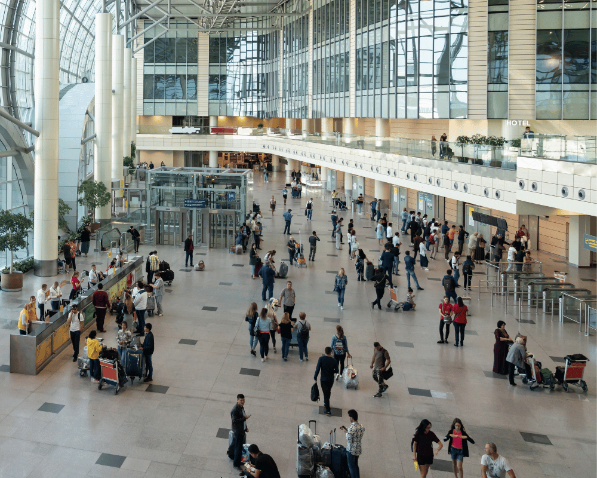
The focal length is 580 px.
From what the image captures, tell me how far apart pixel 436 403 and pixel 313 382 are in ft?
8.01

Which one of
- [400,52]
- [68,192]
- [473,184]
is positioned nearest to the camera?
[473,184]

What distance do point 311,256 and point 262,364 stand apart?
11392mm

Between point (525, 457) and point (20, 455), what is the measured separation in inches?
306

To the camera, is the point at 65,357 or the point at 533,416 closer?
the point at 533,416

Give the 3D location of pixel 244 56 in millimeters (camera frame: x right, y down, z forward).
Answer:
(-6556, -22131, 70750)

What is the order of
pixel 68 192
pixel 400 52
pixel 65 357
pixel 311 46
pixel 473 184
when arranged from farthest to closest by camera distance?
pixel 311 46, pixel 400 52, pixel 68 192, pixel 473 184, pixel 65 357

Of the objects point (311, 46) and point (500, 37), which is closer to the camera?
point (500, 37)

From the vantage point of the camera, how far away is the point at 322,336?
48.3 feet

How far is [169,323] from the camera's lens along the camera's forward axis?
15.4 meters

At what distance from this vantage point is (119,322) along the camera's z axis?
15.3m

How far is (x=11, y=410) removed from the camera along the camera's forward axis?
33.3 ft

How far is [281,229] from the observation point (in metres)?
31.9

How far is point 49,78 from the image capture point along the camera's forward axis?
20.9 metres

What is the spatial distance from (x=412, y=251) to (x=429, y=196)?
1044 cm

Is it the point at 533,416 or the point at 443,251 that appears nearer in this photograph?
the point at 533,416

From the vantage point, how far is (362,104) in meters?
40.7

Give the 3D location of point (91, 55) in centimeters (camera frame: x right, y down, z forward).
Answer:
(-1845, -1632, 5200)

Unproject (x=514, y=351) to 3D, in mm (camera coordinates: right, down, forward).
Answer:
(4404, 2297, 11898)

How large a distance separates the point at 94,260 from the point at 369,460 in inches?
676

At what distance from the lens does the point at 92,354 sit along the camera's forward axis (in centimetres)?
1130

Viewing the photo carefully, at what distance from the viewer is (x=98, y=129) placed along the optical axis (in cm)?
3344

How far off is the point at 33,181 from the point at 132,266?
9713mm
